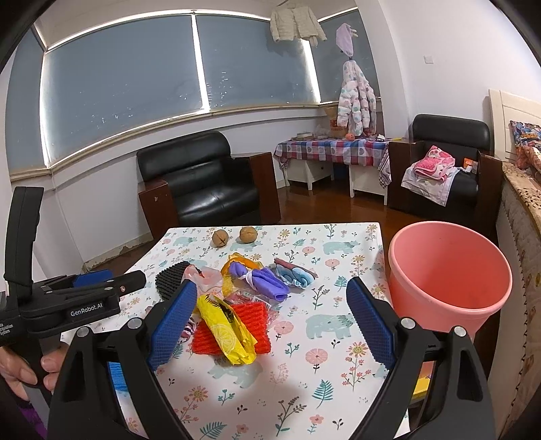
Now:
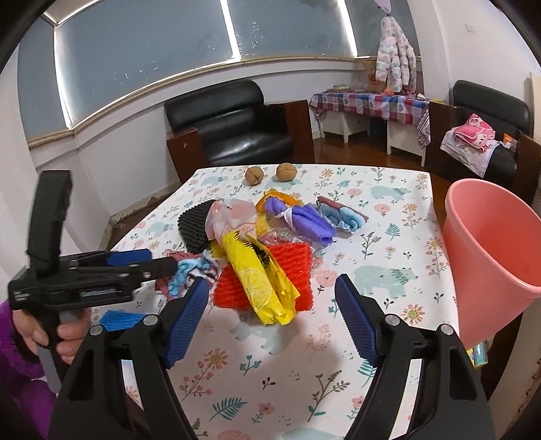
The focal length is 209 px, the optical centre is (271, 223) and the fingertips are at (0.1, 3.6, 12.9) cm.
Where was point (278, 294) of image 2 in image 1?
[241, 342]
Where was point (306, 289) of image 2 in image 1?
[264, 337]
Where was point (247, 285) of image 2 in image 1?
[217, 336]
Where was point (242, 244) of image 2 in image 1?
[212, 305]
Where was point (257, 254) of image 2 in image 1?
[224, 312]
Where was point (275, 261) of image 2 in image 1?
[238, 317]
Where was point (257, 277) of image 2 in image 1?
[224, 330]
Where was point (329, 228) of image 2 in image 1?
[283, 287]
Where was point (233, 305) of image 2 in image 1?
[208, 351]
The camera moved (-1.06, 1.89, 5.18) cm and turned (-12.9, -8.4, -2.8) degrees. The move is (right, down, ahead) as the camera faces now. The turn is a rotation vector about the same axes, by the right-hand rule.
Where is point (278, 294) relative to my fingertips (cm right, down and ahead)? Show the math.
Match in image 1: (241, 342)
Lens distortion: too large to triangulate
Estimated depth ≈ 14.2 cm
Right of the camera ≈ 0.5 cm
Down from the camera ≈ 5.1 cm
From the fingertips = (right, down, depth) - fingertips = (0.5, 5.1, 14.2) - (0.1, 3.6, 12.9) = (0.4, 1.5, 1.3) cm
Between the fingers? maybe
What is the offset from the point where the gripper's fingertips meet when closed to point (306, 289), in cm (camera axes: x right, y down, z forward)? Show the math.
Match in image 1: (264, 337)
Lens distortion: too large to triangulate
Estimated depth ≈ 15.5 cm
Right of the camera ≈ 2.7 cm
Down from the camera ≈ 5.1 cm
From the fingertips = (right, down, depth) - fingertips = (2.7, 5.1, 15.5) - (0.1, 3.6, 12.9) = (2.6, 1.5, 2.6) cm
Between the fingers? no
